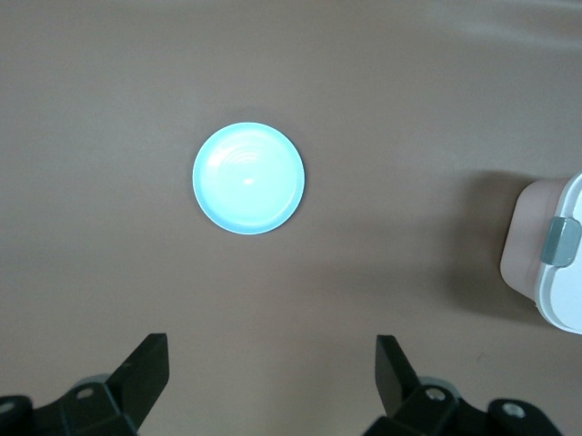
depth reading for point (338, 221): 61.1 cm
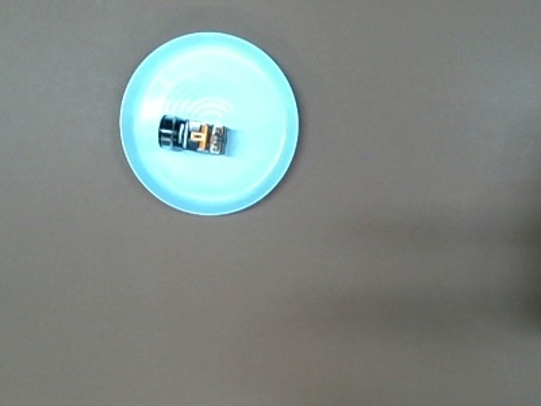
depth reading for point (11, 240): 58.3 cm
